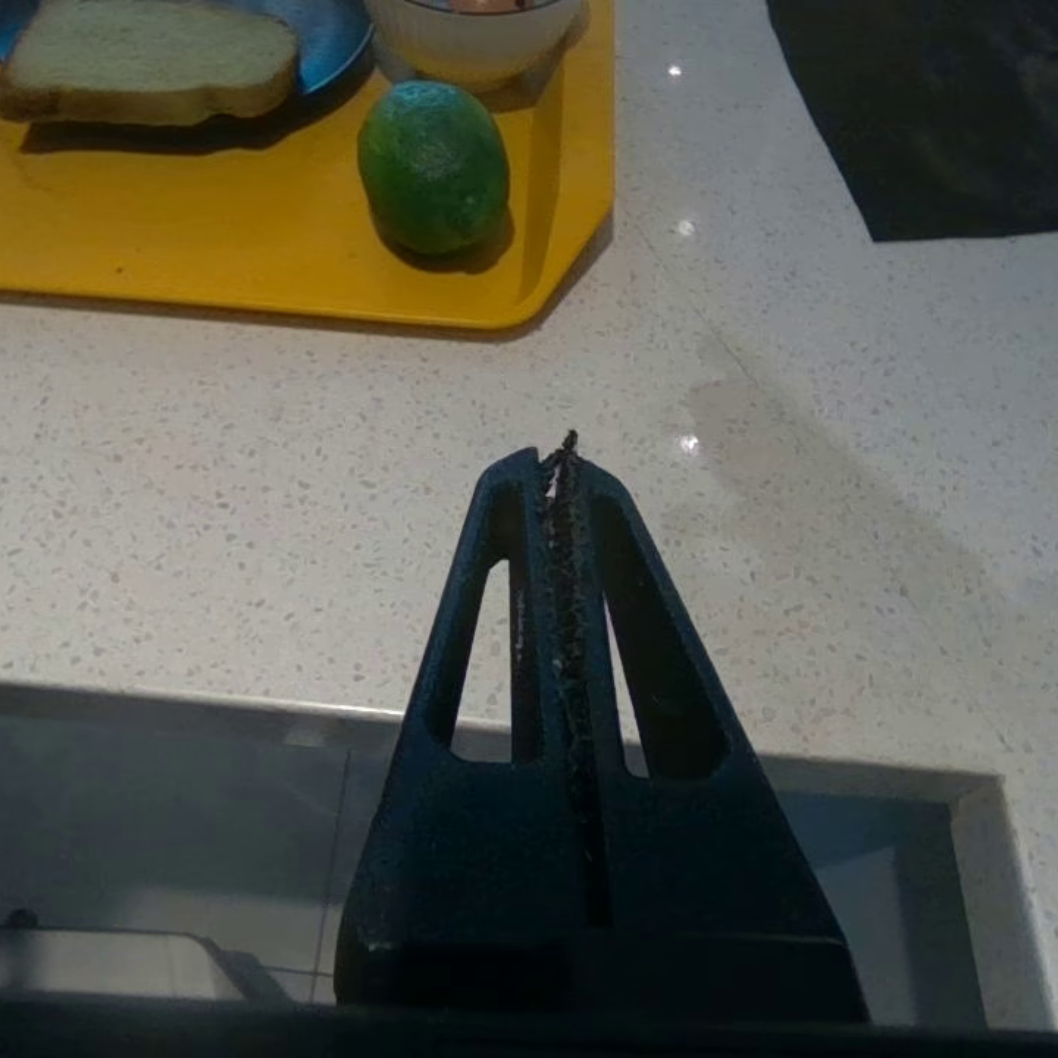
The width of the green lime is 5.9 cm.
